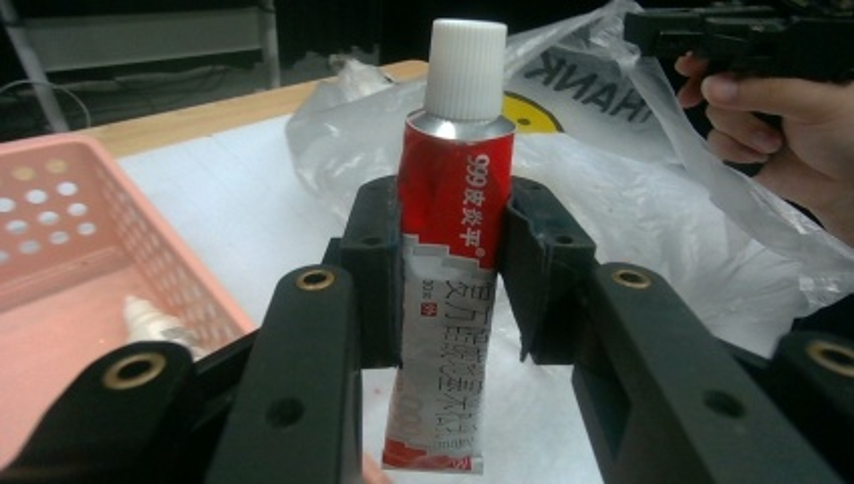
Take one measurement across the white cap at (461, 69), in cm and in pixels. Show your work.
Real size: about 1.3 cm
Edge pixels: (429, 68), (501, 72)
Size in the image = sqrt((501 - 429)^2 + (72 - 68)^2) = 72 px
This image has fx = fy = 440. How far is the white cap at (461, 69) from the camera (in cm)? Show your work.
Distance from the camera = focal length * real size / size in the image = 440 * 1.3 / 72 = 7.9 cm
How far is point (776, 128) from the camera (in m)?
0.253
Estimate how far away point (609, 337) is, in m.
0.067
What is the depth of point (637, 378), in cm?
5.9
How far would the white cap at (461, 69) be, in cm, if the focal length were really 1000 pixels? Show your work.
Distance from the camera = focal length * real size / size in the image = 1000 * 1.3 / 72 = 18.1 cm
